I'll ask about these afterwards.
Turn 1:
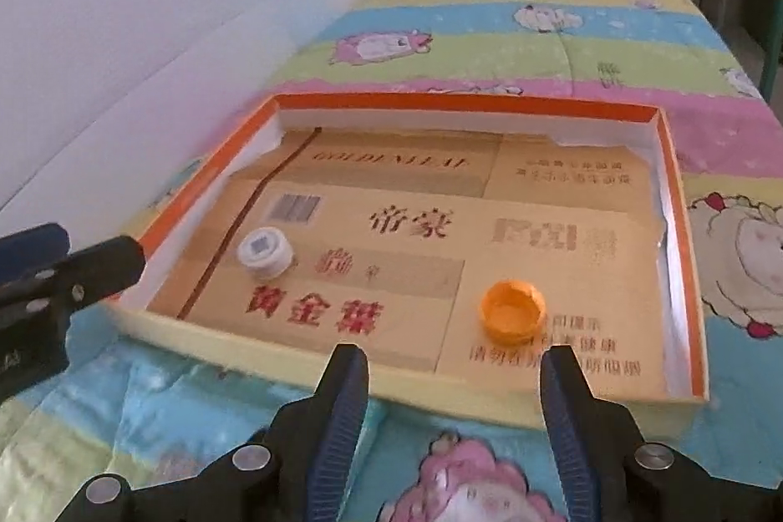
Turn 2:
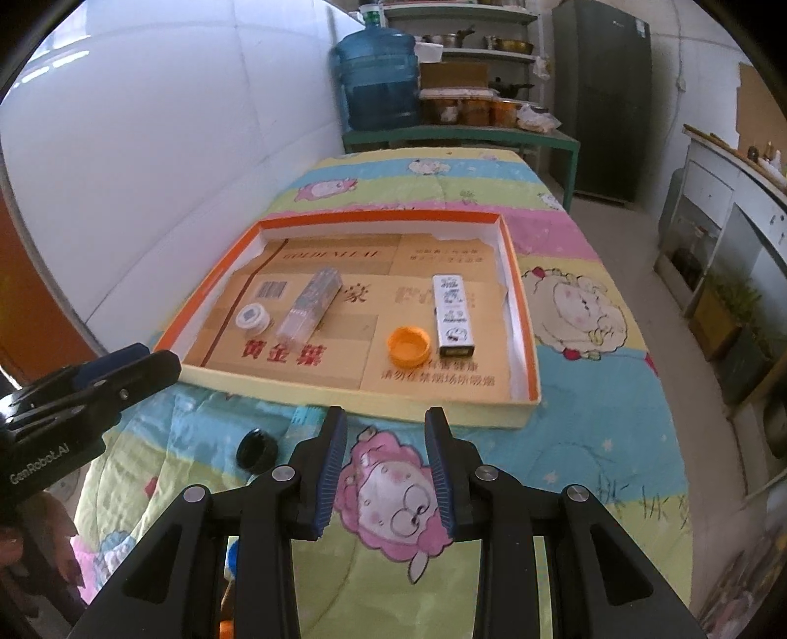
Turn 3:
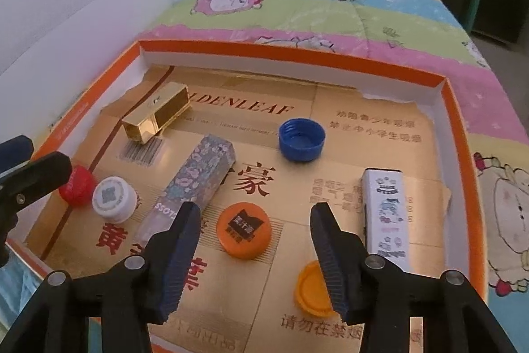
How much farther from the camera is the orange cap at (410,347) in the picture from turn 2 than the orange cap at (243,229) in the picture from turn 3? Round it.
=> 0.08m
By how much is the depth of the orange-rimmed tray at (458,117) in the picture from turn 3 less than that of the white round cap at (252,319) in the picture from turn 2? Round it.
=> 0.08m
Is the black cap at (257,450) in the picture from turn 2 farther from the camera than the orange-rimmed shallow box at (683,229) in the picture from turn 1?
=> no
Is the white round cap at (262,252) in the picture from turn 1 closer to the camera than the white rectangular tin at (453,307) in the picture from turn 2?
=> no
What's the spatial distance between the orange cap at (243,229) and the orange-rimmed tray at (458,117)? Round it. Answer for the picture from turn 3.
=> around 0.17m
